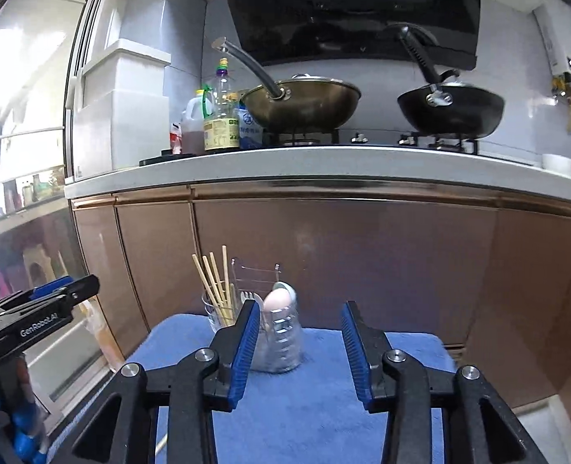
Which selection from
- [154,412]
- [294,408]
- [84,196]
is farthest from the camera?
[84,196]

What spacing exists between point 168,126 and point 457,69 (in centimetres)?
105.6

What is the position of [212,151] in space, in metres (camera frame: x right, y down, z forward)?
(-0.205, -0.224, 0.661)

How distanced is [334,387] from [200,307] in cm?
35.2

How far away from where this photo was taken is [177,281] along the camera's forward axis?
540mm

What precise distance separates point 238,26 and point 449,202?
0.90 metres

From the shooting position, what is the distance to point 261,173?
1.328 feet

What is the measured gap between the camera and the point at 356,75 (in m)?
0.79

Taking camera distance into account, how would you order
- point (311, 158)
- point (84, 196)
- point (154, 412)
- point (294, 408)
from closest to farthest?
point (154, 412), point (294, 408), point (311, 158), point (84, 196)

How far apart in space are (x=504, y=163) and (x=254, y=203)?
43.4cm

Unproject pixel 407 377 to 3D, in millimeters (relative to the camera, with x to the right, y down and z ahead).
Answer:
(37, 44, 61)

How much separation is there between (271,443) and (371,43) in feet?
3.57

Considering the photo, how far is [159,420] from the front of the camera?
0.26 m

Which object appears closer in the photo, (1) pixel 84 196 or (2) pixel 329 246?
(2) pixel 329 246

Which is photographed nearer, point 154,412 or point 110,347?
point 154,412

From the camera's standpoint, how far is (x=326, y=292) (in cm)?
44.8

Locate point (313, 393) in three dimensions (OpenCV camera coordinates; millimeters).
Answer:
(40, 241, 323)

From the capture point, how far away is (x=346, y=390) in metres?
0.32

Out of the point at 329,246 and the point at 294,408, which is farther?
the point at 329,246

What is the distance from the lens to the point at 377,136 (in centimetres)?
85.0

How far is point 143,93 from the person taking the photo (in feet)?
1.78

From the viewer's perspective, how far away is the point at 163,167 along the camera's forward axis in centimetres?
45.2
